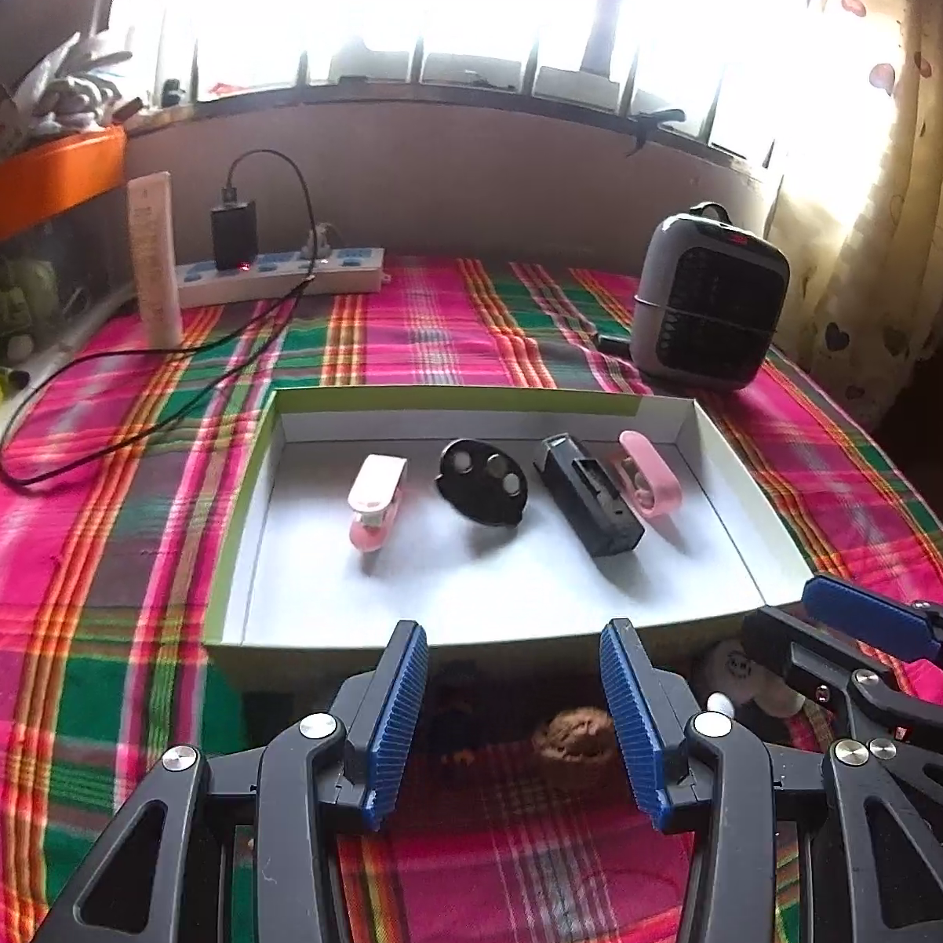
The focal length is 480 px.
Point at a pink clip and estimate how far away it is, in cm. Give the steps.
Pixel: (376, 494)
Edge pixels: (349, 494), (397, 510)
Apparent size = √((397 - 349)² + (510 - 494)²) = 51 px
Actual size ≈ 2.1 cm
Depth = focal length · actual size / apparent size = 480 · 2.1 / 51 = 19.8 cm
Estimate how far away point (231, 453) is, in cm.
23.5
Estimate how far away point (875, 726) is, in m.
0.08
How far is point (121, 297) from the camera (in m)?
0.38
